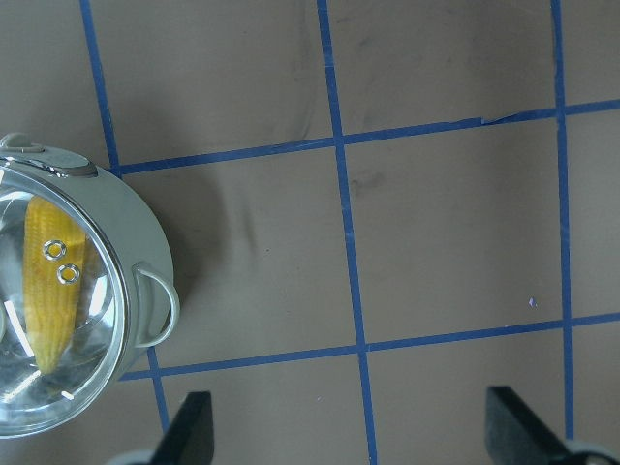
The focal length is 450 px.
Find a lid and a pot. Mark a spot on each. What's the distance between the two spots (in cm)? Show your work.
Lid: at (61, 286), depth ≈ 41.6 cm
Pot: at (89, 299), depth ≈ 43.9 cm
Offset in the image plane ≈ 2.2 cm
Depth offset = 43.9 - 41.6 = 2.3 cm
Distance = √(offset in the image plane² + depth offset²) = √(2.2² + 2.3²) = 3.2 cm
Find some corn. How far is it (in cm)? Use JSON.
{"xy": [54, 241], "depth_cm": 40.1}
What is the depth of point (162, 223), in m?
0.494
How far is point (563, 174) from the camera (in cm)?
48.6
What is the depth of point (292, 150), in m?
0.481
